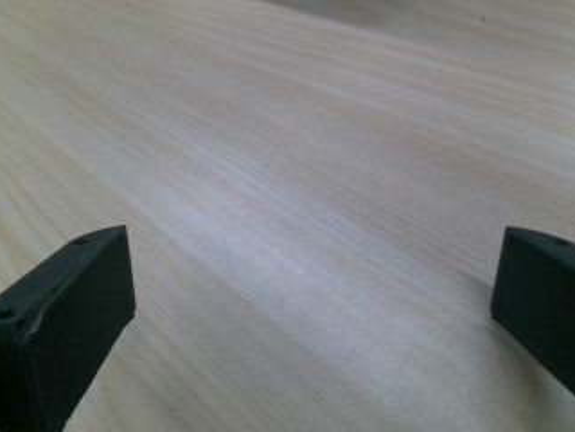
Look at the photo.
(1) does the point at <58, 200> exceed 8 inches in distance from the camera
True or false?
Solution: False.
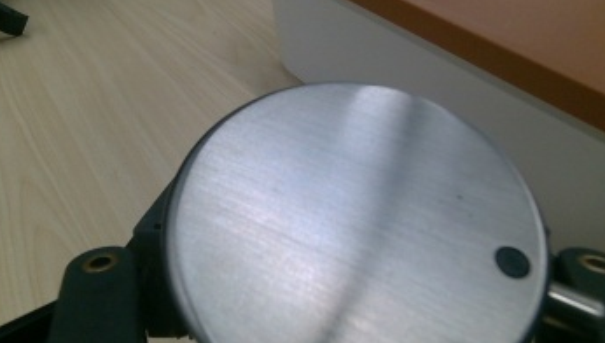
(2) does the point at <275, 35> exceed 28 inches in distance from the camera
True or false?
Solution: False.
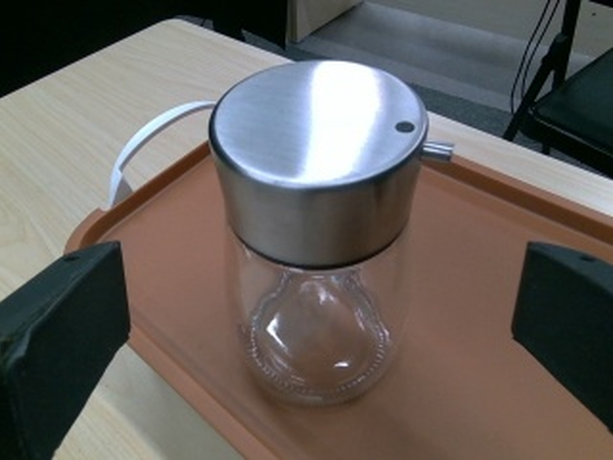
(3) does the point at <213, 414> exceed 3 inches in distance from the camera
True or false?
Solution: True.
